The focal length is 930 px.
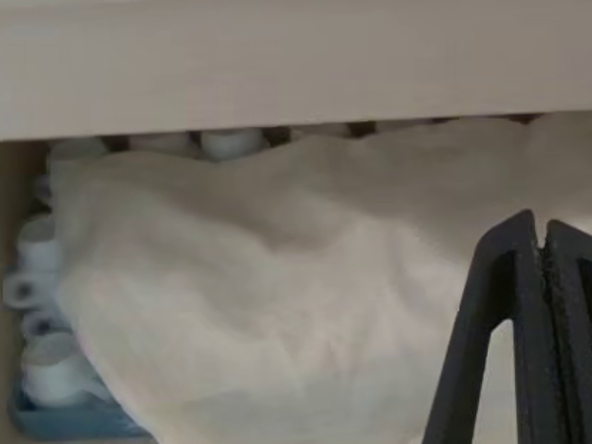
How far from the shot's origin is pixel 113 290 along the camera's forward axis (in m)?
0.881

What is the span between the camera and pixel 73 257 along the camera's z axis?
2.987ft

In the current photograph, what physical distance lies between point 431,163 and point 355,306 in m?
0.157

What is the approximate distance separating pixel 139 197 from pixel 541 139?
1.271 feet

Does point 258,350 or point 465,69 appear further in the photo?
point 258,350

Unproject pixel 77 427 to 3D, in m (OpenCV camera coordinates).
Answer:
(-0.209, 0.202, 0.945)

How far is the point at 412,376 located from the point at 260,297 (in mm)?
154

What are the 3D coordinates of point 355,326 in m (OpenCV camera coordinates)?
(0.055, 0.092, 0.823)

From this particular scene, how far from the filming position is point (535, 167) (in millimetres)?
852

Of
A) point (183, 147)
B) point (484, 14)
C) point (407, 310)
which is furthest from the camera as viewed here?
point (183, 147)

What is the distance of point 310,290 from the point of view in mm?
831

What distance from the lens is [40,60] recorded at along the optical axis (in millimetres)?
616

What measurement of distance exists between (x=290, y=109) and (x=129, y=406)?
1.235ft

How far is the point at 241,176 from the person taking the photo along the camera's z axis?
927 mm

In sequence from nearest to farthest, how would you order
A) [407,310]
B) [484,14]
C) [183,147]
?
[484,14] → [407,310] → [183,147]

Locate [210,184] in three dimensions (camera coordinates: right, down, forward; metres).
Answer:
(-0.078, -0.035, 0.928)

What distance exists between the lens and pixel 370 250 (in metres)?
0.807

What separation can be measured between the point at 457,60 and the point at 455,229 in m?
0.248

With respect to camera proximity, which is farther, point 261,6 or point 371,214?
point 371,214

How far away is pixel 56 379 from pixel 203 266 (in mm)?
194

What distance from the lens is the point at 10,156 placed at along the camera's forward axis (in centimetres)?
99.3

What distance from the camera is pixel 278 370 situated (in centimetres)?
85.1

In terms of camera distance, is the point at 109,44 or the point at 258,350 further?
the point at 258,350
